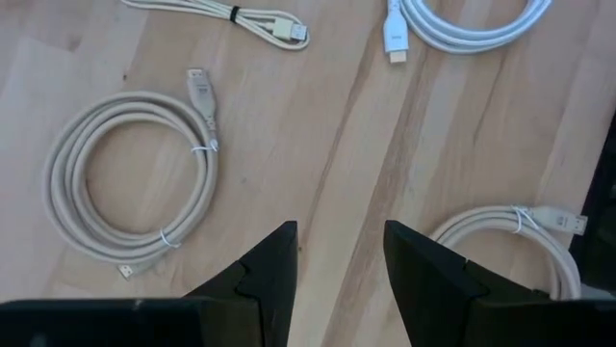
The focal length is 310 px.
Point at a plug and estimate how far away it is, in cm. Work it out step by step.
Position in the image: (395, 25)
Endpoints: (383, 32), (407, 30)
Size in pixels = √((407 − 383)² + (32 − 30)²) = 24 px
Physical size ≈ 2.0 cm
Depth = focal length × physical size ÷ size in pixels = 310 × 2.0 ÷ 24 = 25.8 cm
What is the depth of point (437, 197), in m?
0.27
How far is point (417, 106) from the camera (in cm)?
27.3
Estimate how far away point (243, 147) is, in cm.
26.9
